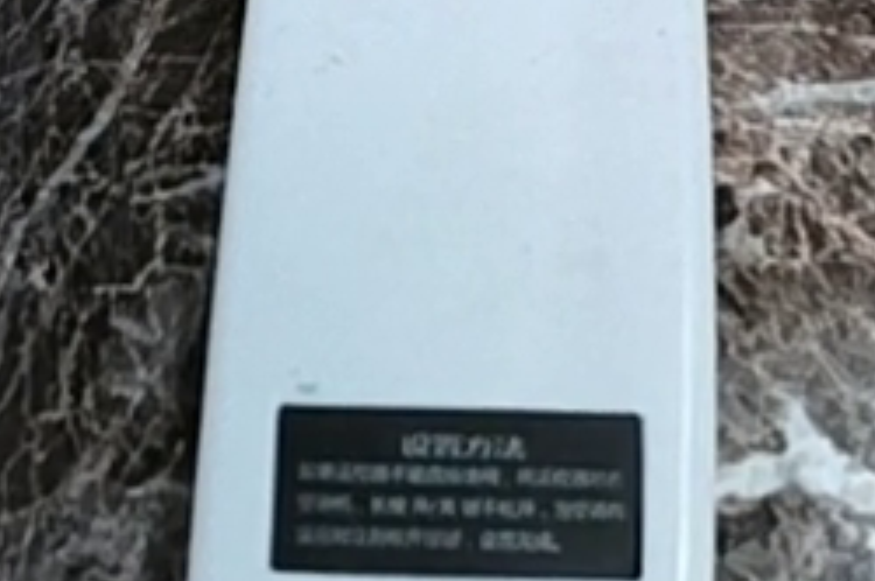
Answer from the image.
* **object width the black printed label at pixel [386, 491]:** 0.016 metres
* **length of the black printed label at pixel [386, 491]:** 0.036 metres
